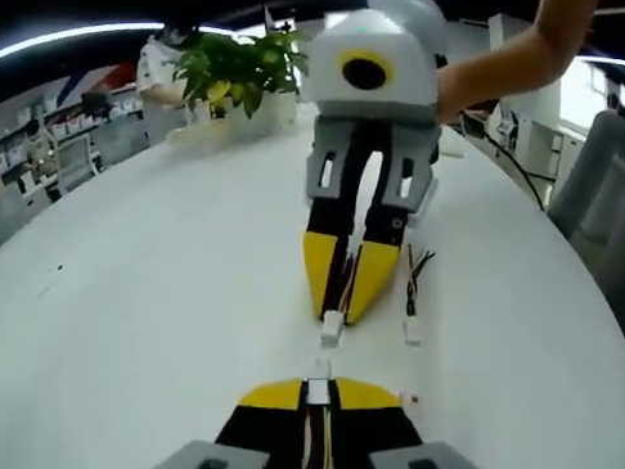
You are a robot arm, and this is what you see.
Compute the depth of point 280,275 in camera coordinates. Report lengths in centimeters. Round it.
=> The camera is 20 cm from point 280,275.
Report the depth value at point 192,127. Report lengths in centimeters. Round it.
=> 60 cm, roughly.
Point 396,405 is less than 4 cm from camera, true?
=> No
